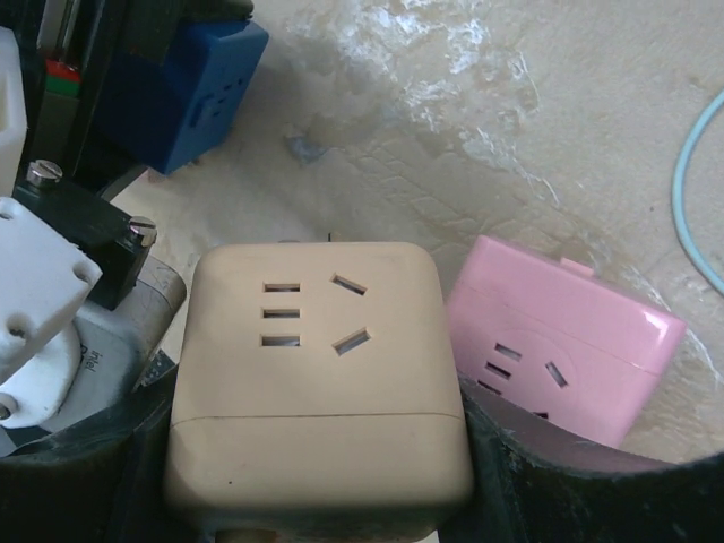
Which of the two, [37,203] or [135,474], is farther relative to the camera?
[37,203]

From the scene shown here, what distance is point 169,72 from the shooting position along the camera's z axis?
171 mm

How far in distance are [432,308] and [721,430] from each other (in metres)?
0.139

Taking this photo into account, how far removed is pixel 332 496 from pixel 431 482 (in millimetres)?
17

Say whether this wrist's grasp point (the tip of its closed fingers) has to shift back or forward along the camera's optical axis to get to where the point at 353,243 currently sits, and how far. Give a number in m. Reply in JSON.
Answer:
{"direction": "back", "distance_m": 0.034}

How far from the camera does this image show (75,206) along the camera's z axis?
0.332 ft

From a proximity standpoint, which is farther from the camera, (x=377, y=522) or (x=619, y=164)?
(x=619, y=164)

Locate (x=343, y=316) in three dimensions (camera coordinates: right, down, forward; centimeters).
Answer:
(-0.4, 0.9, 10.1)

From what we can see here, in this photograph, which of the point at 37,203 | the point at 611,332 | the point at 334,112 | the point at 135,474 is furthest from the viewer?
the point at 334,112

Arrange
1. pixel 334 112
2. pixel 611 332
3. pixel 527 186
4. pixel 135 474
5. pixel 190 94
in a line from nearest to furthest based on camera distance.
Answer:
pixel 135 474
pixel 611 332
pixel 190 94
pixel 527 186
pixel 334 112

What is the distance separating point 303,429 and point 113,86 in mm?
157

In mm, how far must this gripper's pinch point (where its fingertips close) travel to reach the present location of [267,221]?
116

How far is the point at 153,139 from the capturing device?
0.182m

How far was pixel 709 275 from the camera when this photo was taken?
176 mm

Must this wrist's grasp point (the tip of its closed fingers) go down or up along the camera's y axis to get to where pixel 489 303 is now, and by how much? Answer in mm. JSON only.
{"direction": "up", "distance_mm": 19}

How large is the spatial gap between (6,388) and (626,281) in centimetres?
19.4

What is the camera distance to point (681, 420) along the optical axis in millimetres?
181

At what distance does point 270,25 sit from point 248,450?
219 mm

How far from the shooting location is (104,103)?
181 mm

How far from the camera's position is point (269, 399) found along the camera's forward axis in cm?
8.9

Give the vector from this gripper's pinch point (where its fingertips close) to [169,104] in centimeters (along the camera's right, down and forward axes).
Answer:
(-5.8, -8.9, 2.8)

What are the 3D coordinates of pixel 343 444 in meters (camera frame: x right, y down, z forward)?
(-0.003, 0.030, 0.086)

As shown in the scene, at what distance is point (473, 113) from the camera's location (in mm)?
205

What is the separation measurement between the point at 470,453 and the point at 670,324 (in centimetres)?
7.3

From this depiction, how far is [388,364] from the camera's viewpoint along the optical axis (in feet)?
0.313

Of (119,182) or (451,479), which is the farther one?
(119,182)

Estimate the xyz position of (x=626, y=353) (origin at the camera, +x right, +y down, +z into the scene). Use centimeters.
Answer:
(6.9, 2.2, 13.3)
